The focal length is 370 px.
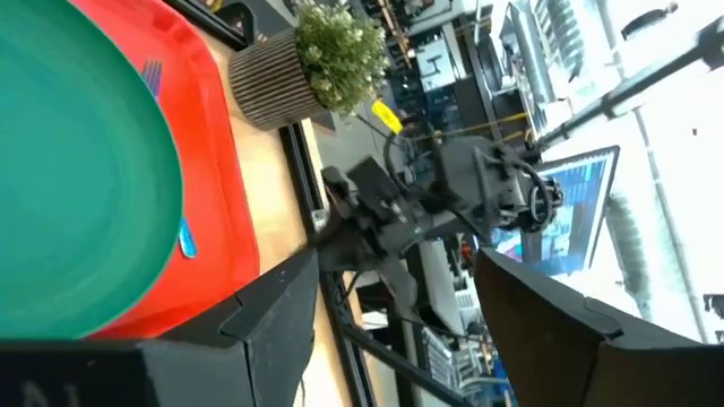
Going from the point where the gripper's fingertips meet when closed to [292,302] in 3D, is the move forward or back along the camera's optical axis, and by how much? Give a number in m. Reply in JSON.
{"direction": "back", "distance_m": 0.031}

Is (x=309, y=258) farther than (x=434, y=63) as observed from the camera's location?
No

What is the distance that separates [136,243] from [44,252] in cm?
6.2

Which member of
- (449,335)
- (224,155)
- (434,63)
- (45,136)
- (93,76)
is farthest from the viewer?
(434,63)

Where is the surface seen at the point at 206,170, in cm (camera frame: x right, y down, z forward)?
(-19.2, -4.5, 44.2)

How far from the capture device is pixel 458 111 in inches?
190.46

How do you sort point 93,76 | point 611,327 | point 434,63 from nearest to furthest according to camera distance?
point 611,327 < point 93,76 < point 434,63

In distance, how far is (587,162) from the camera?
0.93 metres

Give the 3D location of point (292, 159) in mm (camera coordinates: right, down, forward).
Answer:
(-132, -86, 670)

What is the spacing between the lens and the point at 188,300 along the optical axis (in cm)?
35.8

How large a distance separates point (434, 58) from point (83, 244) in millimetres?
5086

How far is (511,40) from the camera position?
452.9 cm

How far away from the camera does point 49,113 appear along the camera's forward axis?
0.883 feet

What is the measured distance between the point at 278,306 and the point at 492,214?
0.34 metres

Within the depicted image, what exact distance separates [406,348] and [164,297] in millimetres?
695

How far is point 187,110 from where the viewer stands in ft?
1.43

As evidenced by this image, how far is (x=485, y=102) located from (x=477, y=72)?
1.289ft

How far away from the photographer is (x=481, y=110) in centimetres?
475.9

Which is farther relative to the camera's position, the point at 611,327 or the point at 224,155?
the point at 224,155

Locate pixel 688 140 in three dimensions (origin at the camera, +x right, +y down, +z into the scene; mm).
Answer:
(2734, -562, 3063)

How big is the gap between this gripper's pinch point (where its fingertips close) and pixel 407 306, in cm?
24.6

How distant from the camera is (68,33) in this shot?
280 mm

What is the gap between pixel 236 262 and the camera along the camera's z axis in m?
0.45

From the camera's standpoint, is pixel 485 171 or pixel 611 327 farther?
pixel 485 171

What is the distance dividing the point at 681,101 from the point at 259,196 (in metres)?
3.84

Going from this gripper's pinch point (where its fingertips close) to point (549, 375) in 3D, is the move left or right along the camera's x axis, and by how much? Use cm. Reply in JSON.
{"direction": "right", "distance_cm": 2.6}

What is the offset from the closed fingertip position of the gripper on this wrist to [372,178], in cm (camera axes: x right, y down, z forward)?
(-0.3, -4.6, 22.9)
